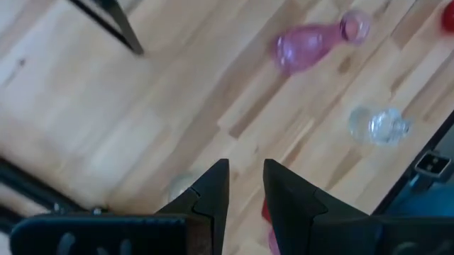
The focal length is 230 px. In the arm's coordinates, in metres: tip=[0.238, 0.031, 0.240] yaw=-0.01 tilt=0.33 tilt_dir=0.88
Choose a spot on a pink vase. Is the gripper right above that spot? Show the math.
Pink vase: pixel (306, 42)
Where the gripper would land: (200, 127)
Error right in the picture ≈ 0.132 m
Error up in the picture ≈ 0.114 m
Picture right, in the arm's axes = (cos(yaw), sin(yaw)) = (cos(-0.01), sin(-0.01)) = (1.000, -0.010)
Picture up, in the arm's axes = (-sin(yaw), cos(yaw)) = (0.010, 1.000)
Move = error right * picture right + error up * picture up = 0.132 * (1.000, -0.010) + 0.114 * (0.010, 1.000) = (0.133, 0.113) m
New position = tip + move = (0.238, 0.031) + (0.133, 0.113) = (0.371, 0.144) m
Length of the move = sqrt(0.133^2 + 0.113^2) = 0.175 m
Lined up (within 0.02 m)? 0.175 >= 0.02, so no
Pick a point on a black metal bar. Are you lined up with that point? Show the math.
Black metal bar: pixel (16, 179)
Where the gripper would land: (200, 127)
Error right in the picture ≈ -0.245 m
Error up in the picture ≈ -0.064 m
Picture right, in the arm's axes = (cos(yaw), sin(yaw)) = (cos(-0.01), sin(-0.01)) = (1.000, -0.010)
Picture up, in the arm's axes = (-sin(yaw), cos(yaw)) = (0.010, 1.000)
Move = error right * picture right + error up * picture up = -0.245 * (1.000, -0.010) + (-0.064) * (0.010, 1.000) = (-0.246, -0.062) m
New position = tip + move = (0.238, 0.031) + (-0.246, -0.062) = (-0.008, -0.031) m
Length of the move = sqrt((-0.246)^2 + (-0.062)^2) = 0.254 m
Lined up (within 0.02 m)? 0.254 >= 0.02, so no
